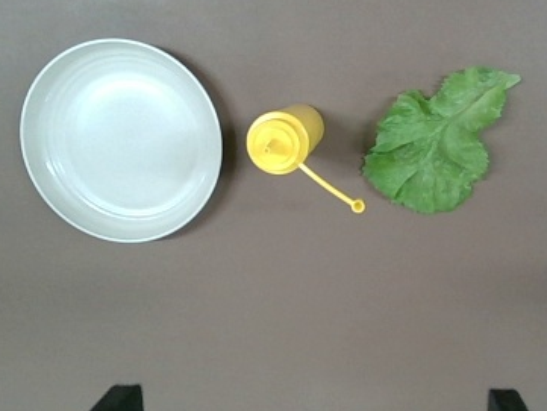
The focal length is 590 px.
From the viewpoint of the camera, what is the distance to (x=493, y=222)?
57.1 centimetres

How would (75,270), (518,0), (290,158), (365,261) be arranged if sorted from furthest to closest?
(75,270)
(365,261)
(518,0)
(290,158)

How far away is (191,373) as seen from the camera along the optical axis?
66.8cm

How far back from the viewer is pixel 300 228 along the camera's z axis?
608mm

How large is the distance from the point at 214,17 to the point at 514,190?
0.340 m

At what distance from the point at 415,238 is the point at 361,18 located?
0.225 metres

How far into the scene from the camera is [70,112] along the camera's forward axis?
612mm

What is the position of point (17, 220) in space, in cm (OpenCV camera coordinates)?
(-26.6, 1.5, 66.0)

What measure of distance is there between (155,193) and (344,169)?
19.4 centimetres

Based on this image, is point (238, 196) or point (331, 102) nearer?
point (331, 102)

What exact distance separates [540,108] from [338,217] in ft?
0.745

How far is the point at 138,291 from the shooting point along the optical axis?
655 mm

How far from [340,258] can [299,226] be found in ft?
0.177

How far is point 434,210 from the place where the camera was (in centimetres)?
57.6

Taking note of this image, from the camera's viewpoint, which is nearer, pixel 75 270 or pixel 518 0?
pixel 518 0

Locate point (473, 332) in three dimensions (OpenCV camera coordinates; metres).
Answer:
(0.211, 0.135, 0.601)

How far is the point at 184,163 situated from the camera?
0.606 m

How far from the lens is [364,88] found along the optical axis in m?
0.564

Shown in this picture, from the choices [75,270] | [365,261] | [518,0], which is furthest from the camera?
[75,270]

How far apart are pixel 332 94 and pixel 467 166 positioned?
149 mm

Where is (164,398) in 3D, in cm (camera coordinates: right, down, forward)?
(-11.8, 21.4, 68.1)

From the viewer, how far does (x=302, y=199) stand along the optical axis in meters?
0.601

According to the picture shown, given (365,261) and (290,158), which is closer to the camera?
(290,158)
